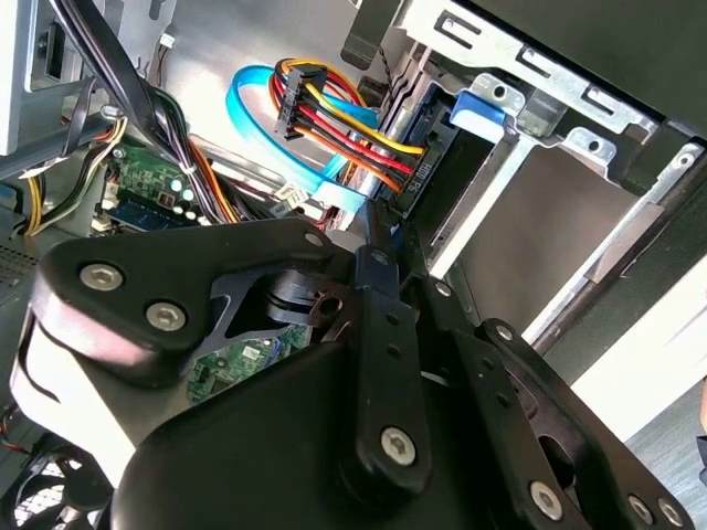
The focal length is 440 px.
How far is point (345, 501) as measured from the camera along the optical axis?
0.061 m

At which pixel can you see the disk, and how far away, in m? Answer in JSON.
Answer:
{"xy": [430, 160], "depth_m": 0.147}

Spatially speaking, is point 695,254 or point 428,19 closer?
point 428,19

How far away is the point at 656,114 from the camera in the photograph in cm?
12.4

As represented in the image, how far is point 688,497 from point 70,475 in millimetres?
2272

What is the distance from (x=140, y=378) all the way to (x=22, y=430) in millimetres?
365

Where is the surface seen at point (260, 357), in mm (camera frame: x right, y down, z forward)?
(-79, 82, 378)

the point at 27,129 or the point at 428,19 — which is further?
the point at 27,129

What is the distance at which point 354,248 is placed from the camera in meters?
0.127

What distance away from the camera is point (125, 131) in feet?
0.968

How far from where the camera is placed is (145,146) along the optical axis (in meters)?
0.300

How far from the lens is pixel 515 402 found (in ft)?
0.282

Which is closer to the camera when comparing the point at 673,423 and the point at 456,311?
the point at 456,311

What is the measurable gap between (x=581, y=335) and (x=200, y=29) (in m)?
0.271

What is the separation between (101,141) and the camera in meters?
0.282

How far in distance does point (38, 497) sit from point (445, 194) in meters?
0.356

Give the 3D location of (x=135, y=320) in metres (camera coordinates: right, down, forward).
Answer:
(-0.034, 0.009, 0.069)

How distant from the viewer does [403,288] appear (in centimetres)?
12.7
